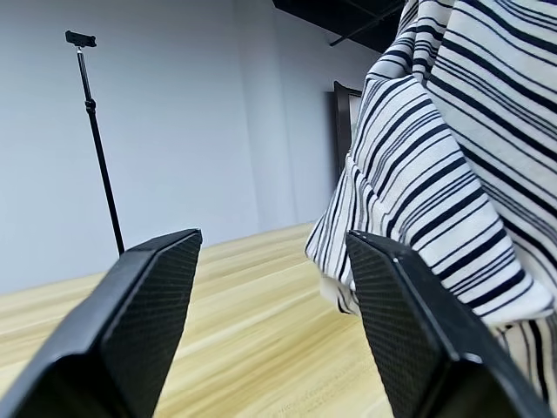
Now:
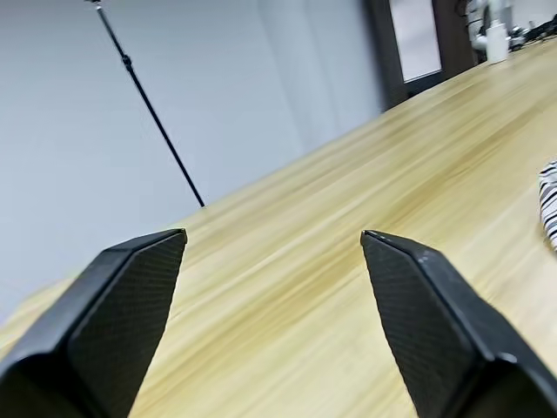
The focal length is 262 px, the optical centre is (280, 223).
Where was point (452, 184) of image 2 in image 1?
hidden
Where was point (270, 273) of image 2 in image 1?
hidden
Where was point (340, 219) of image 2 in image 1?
[249, 328]
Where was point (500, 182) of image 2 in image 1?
hidden
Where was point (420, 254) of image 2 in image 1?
on the gripper
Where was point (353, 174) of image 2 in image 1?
[284, 272]
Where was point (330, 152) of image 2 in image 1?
[272, 240]
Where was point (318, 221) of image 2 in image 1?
[225, 323]
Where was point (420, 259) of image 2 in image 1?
on the gripper
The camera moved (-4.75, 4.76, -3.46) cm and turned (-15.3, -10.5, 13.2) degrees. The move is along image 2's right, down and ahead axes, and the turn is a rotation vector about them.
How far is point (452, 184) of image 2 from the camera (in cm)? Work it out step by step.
Same point in image 1: hidden, so can't triangulate
Depth ≈ 38.7 cm
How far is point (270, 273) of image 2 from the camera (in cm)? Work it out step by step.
Same point in image 1: hidden, so can't triangulate
Depth ≈ 35.4 cm
